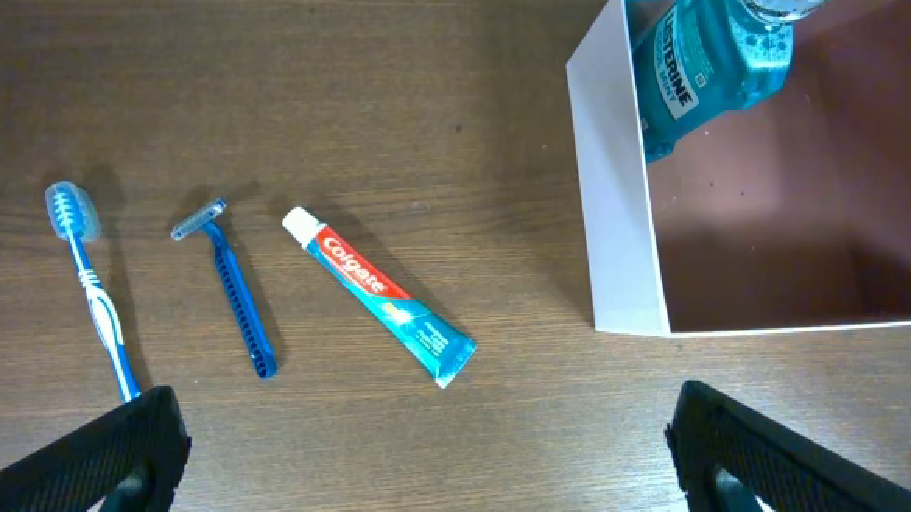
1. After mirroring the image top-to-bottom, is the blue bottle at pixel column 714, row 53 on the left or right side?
right
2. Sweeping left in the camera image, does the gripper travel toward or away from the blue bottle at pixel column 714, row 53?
away from
